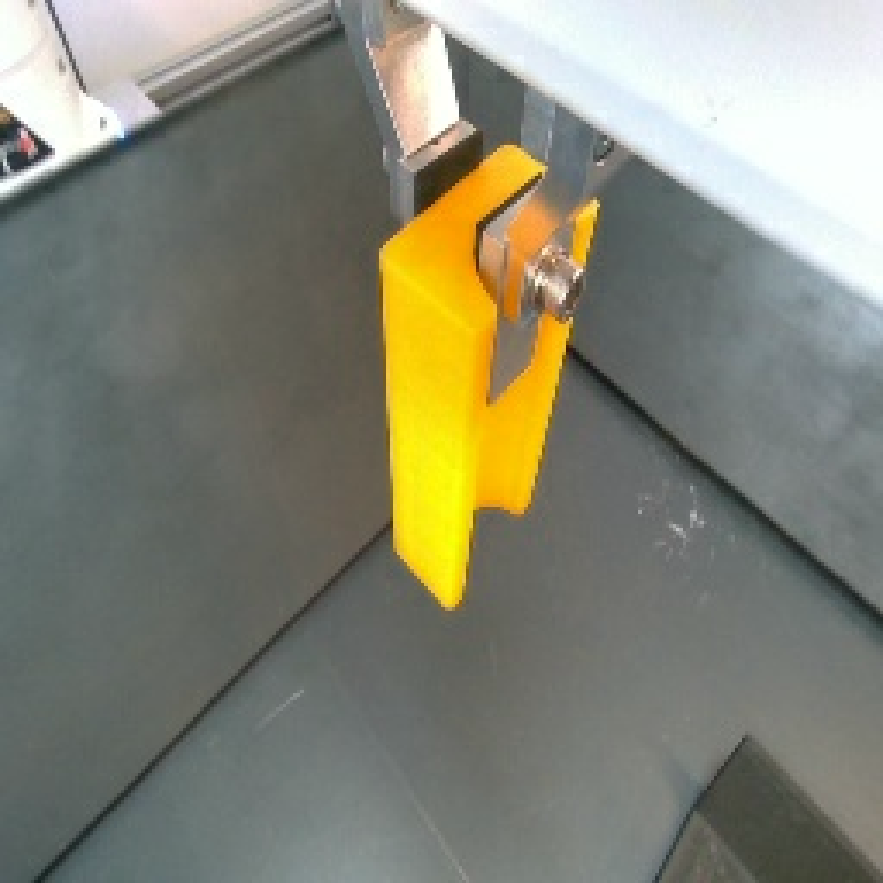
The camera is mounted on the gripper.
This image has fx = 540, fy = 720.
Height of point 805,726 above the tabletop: 0.000 m.
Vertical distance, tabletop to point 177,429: 0.088 m.
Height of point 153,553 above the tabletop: 0.062 m.
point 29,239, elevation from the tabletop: 0.156 m.
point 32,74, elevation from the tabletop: 0.139 m.
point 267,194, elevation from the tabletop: 0.132 m.
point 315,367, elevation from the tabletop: 0.075 m.
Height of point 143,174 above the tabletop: 0.157 m.
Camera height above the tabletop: 0.313 m.
